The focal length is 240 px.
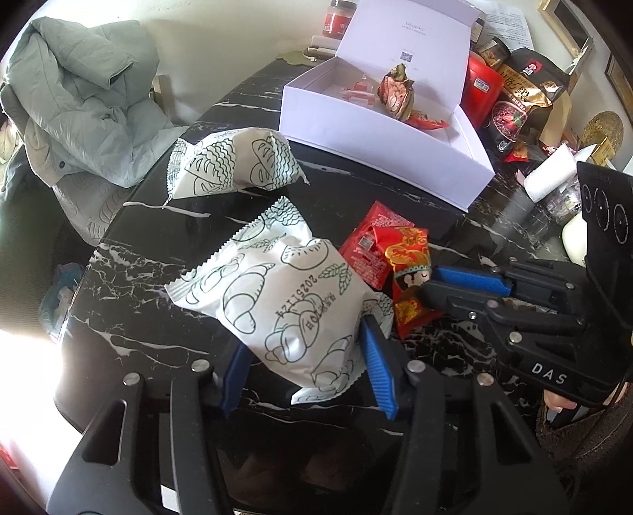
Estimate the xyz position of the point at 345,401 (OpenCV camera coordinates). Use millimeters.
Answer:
(21, 85, 120)

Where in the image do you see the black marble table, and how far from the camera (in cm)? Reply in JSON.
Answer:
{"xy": [158, 258], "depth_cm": 14.7}

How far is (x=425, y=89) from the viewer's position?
299 millimetres

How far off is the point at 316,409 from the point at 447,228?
0.634ft

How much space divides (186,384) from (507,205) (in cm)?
40.0

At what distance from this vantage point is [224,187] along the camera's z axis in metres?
0.15

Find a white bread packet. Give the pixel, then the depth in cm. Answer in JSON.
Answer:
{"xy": [277, 293], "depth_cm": 9.5}

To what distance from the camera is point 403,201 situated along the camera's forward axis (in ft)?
0.70

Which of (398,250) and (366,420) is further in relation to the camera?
(398,250)

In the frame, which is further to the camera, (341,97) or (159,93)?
(159,93)

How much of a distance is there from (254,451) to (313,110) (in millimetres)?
263

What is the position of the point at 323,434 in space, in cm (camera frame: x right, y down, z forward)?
(0.8, 10.1, 10.8)

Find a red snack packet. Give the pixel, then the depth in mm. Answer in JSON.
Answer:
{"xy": [408, 254], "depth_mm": 145}

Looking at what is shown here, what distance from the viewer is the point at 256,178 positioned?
153 millimetres

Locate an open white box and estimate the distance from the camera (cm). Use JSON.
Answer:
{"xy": [380, 147], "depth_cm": 20.8}

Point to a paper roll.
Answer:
[550, 174]

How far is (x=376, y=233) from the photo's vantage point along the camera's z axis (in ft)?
0.52

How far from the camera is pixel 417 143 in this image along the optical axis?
7.47 inches

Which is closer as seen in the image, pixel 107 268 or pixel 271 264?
pixel 271 264

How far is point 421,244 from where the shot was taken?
0.15 metres

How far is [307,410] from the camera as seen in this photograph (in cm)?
11.5

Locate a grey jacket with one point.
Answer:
(79,111)

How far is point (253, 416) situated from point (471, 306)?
0.14 metres
